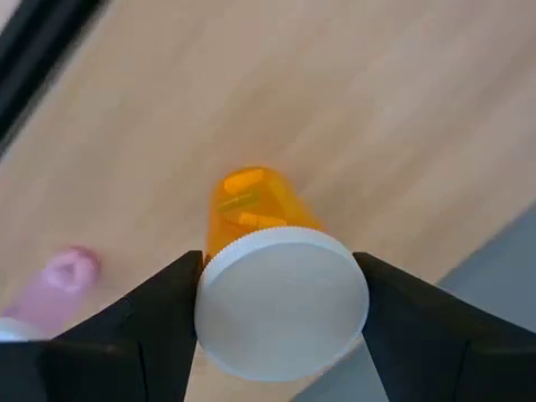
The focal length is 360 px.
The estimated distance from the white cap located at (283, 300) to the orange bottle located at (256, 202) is 58 millimetres.
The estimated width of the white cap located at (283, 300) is 43 millimetres.
